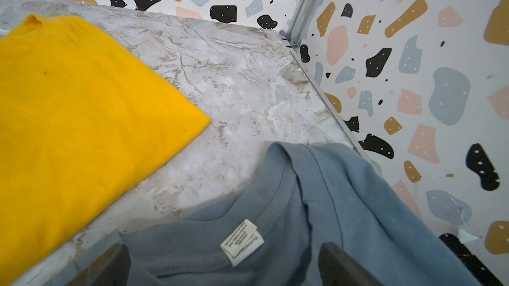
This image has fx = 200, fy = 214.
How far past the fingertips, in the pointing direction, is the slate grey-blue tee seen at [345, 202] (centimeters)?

7.1 centimeters

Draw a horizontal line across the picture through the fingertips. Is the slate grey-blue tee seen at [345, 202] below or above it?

above

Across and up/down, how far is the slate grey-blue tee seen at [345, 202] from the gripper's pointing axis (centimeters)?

right 10.3 centimeters, down 3.6 centimeters

